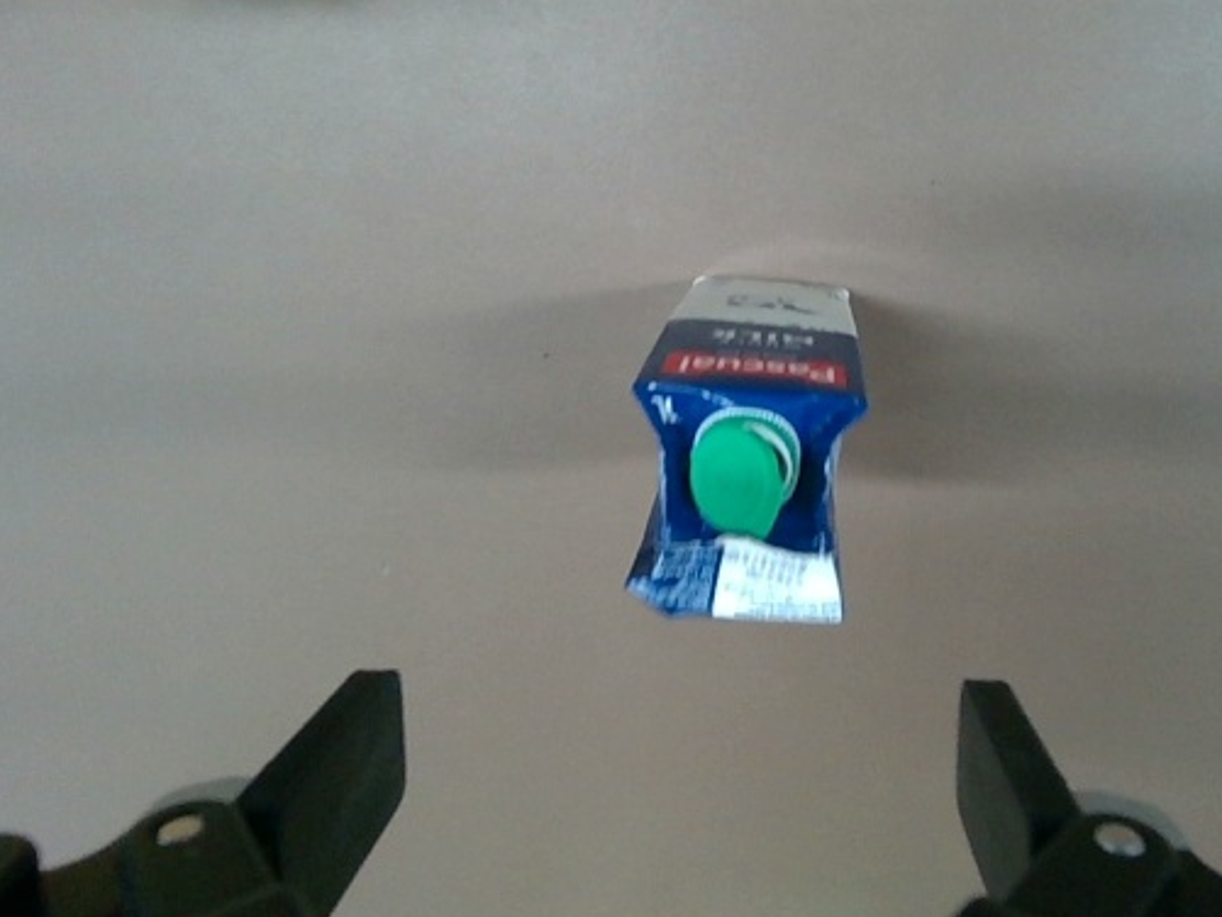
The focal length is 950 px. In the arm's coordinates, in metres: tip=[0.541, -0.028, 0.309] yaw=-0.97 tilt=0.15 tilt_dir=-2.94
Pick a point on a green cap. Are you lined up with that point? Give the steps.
Green cap: pixel (747, 447)
Spot straight below the gripper: (726, 510)
Offset right in the picture ≈ 0.007 m
Offset up in the picture ≈ 0.018 m
Picture right, in the arm's axes = (cos(yaw), sin(yaw)) = (cos(-0.97), sin(-0.97)) = (0.565, -0.825)
Picture up, in the arm's axes = (-sin(yaw), cos(yaw)) = (0.825, 0.565)
Move = offset right × picture right + offset up × picture up = 0.007 × (0.565, -0.825) + 0.018 × (0.825, 0.565) = (0.019, 0.004) m
New position = tip + move = (0.541, -0.028) + (0.019, 0.004) = (0.560, -0.024) m
Distance to move = √(0.019² + 0.004²) = 0.019 m
Lined up (within 0.02 m)? 0.019 < 0.02, so yes
